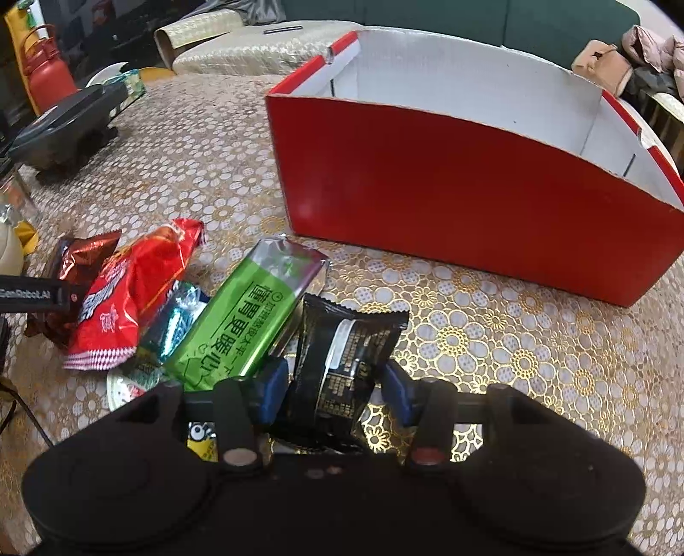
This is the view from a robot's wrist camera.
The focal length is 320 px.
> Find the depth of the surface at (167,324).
Close to 15.6 cm.
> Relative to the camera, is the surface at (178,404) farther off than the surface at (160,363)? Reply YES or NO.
NO
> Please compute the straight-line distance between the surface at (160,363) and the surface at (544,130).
Around 40.4 cm.
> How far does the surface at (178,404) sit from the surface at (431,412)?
Somewhere around 6.8 cm.
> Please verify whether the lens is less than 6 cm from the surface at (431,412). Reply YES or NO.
NO
